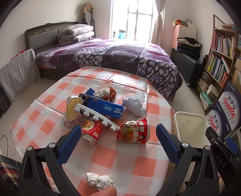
How wide must the gripper open to fit around the grey paper ball at x=134, y=105?

4.8 cm

What is the longest measurement of the grey paper ball at x=134, y=105?

9.3 cm

Please identify which of the red noodle cup at x=135, y=132 and the blue carton at x=105, y=107 is nearest the camera.

the red noodle cup

If I'm looking through this camera, how far away is the checkered counter at x=135, y=163?

19.6 cm

